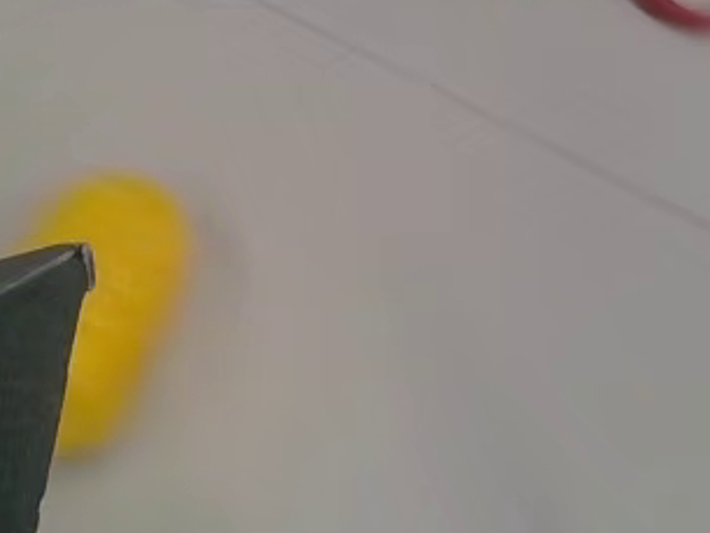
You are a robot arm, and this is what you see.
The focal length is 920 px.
What's the depth of pixel 54,212 in this frame?
[A] 239 mm
[B] 484 mm
Answer: A
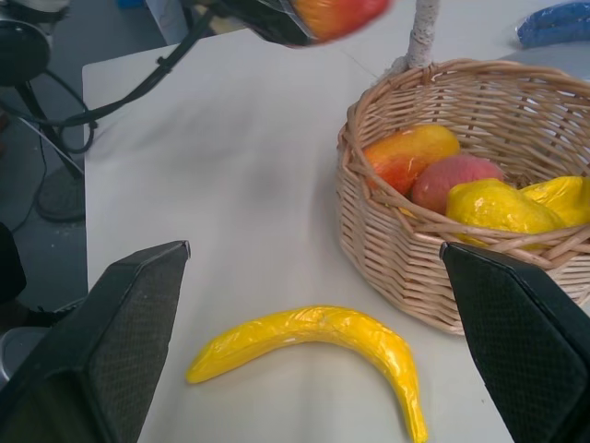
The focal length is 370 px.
What's the depth of the orange fruit at 409,155 in this frame?
[A] 675 mm
[B] 307 mm
Answer: B
